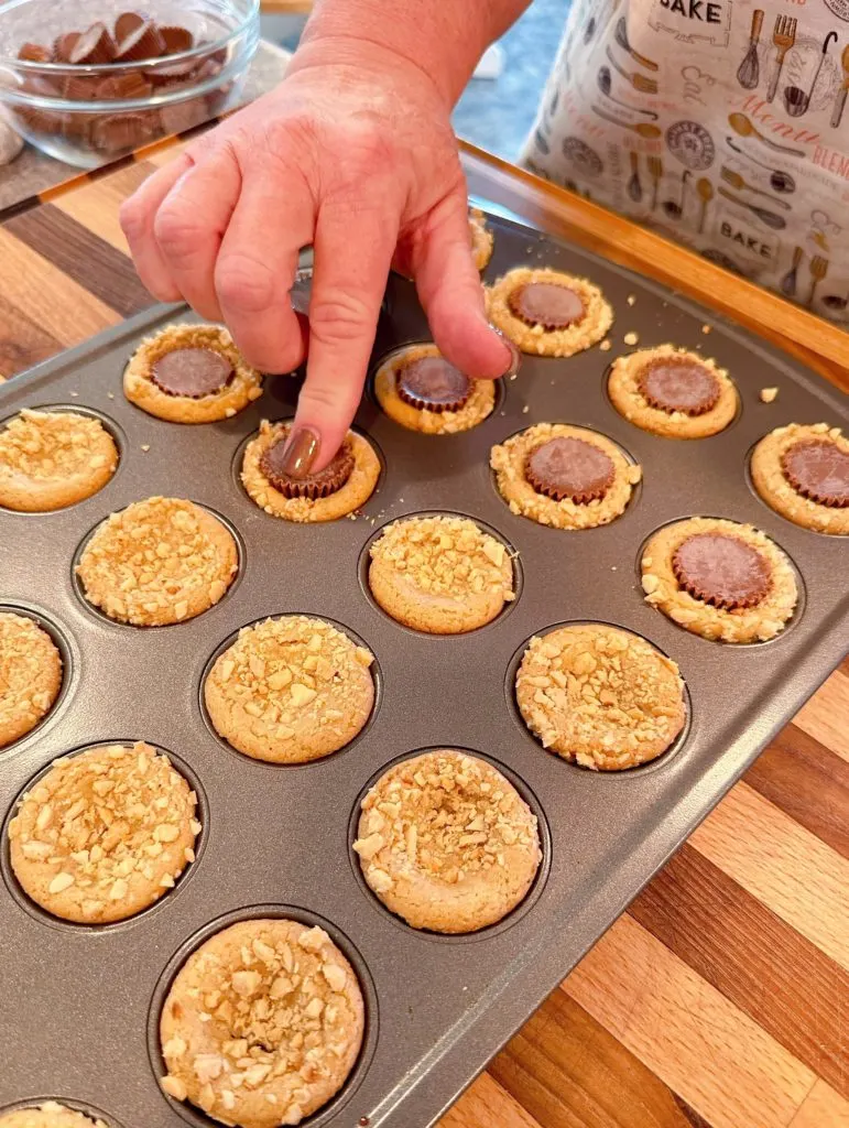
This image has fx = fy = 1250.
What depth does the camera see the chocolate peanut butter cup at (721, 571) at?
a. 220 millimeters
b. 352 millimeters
b.

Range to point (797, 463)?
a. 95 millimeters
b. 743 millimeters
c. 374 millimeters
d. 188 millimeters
c.

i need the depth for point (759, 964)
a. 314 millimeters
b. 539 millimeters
a.

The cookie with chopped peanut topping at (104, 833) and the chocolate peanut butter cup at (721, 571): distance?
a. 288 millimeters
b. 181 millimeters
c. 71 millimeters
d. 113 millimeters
b.

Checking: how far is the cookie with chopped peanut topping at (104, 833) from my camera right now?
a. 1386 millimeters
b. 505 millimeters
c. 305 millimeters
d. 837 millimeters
c.

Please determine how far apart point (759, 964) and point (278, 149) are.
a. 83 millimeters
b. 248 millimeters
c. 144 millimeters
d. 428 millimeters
b.

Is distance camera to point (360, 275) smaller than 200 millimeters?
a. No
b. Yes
a.

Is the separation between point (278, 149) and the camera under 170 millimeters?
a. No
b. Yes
a.

